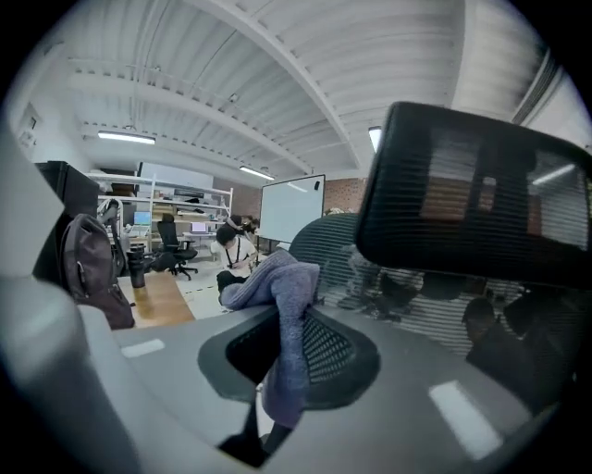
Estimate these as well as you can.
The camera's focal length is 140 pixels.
**Could you estimate how far the blue-grey cloth near (282, 305) is from the camera?**
6.7 cm

**Less than 20 cm between the lens and pixel (301, 347)? Return a boolean.**
true

**Pixel (300, 268) is how far from the camera?**
7.4 cm

**Say the depth of pixel (331, 354).**
4.8 cm

**Answer this for the image: pixel (250, 330) closer to the camera than pixel (275, 266)? Return a boolean.**
true

